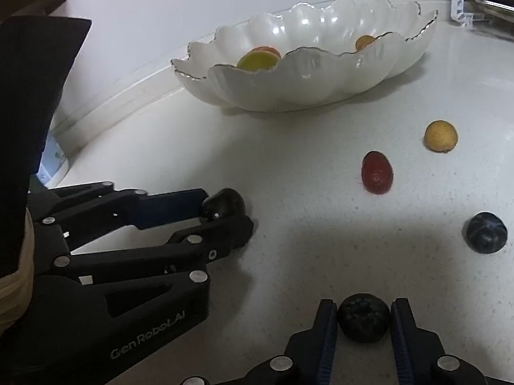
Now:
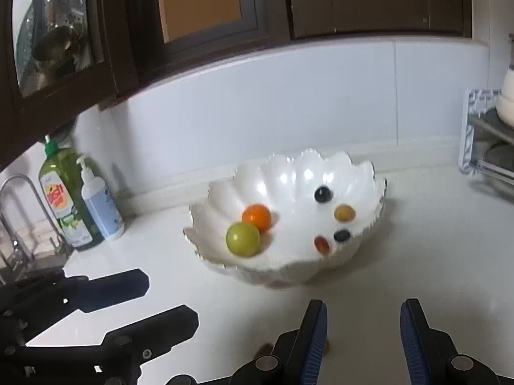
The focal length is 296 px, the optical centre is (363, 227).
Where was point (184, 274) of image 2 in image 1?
[171, 151]
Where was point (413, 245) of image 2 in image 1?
[456, 63]
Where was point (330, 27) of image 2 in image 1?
out of view
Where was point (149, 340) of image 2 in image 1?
on the gripper
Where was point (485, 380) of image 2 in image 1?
on the gripper
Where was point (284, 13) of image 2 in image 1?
out of view
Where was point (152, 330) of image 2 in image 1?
on the gripper
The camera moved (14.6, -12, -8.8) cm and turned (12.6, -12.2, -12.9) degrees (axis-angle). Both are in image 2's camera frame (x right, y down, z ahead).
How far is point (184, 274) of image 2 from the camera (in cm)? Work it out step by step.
Match in image 1: (171, 151)
Lens distortion: too large to triangulate
Depth ≈ 37.4 cm
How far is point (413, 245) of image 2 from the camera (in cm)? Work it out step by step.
Match in image 1: (456, 63)
Lens distortion: too large to triangulate
Depth ≈ 39.5 cm
